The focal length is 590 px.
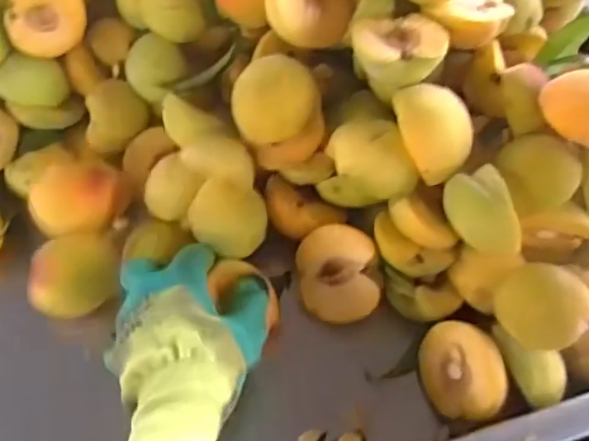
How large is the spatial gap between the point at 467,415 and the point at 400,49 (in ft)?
0.803

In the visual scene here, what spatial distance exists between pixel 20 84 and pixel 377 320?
13.65 inches

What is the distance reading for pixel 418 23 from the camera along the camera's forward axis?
1.353ft

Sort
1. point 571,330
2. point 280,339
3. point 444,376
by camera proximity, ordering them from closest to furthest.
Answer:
point 571,330
point 444,376
point 280,339

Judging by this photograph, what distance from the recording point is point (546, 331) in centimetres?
39.5

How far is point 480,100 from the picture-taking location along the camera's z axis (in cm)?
44.1

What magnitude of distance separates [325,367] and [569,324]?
0.168 metres

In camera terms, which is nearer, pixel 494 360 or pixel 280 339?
pixel 494 360

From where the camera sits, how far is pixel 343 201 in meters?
0.448

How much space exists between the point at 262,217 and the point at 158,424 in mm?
172

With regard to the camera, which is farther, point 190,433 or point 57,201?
point 57,201

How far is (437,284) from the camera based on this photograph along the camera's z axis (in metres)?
0.435

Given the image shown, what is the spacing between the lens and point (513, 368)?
1.334 feet

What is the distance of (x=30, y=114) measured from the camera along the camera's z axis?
0.486m

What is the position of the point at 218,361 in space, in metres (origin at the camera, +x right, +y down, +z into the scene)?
(-0.046, 0.085, 0.360)

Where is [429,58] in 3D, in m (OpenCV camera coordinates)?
(0.087, -0.105, 0.387)

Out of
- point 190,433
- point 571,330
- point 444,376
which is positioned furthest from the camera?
point 444,376

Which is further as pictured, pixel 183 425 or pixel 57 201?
pixel 57 201

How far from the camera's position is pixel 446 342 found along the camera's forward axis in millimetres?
425

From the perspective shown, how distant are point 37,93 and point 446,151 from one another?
13.14 inches

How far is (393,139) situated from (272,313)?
158mm

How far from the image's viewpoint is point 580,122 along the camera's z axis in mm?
384

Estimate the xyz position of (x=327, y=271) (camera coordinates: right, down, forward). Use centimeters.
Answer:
(2.4, 3.8, 45.4)
